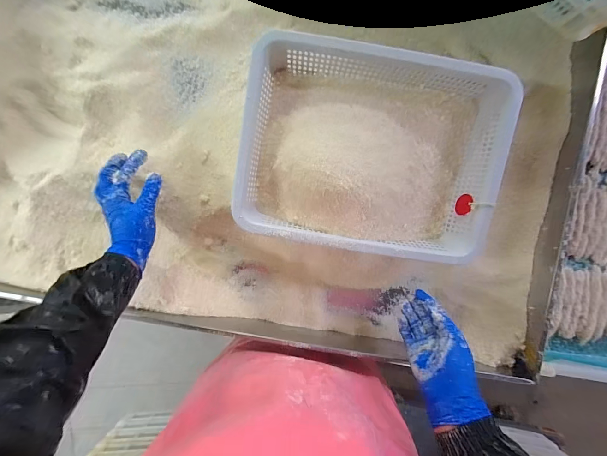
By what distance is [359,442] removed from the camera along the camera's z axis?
9.36 inches

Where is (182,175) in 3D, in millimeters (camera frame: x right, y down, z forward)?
(-213, -93, 505)

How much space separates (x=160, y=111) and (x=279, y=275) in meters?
0.36

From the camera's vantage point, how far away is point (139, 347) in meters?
1.31

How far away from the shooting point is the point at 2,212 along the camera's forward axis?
494 mm

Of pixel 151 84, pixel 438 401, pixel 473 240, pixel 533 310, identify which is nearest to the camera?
pixel 438 401

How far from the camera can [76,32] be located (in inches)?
19.67

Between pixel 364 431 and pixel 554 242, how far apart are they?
0.41 meters

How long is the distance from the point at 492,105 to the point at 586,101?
158 mm

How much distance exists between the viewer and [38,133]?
1.682 ft

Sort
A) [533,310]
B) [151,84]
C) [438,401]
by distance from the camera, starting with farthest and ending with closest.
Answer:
[151,84], [533,310], [438,401]

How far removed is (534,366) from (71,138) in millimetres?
854

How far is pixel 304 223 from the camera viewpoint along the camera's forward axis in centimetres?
43.8

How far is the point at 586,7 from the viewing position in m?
0.37

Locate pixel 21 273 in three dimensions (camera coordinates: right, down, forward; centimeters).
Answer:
(-48.0, 7.8, 49.0)

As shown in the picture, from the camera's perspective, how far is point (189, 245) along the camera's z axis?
0.52m

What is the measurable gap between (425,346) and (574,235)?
0.34m

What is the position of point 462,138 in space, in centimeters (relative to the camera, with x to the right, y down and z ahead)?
(25.2, -14.1, 45.5)

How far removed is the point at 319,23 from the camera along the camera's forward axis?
49.9 cm

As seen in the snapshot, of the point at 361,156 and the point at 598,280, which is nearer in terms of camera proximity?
the point at 361,156

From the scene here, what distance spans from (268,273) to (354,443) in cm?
33.0

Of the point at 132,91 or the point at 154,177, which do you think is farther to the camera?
the point at 132,91

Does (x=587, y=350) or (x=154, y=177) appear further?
(x=587, y=350)
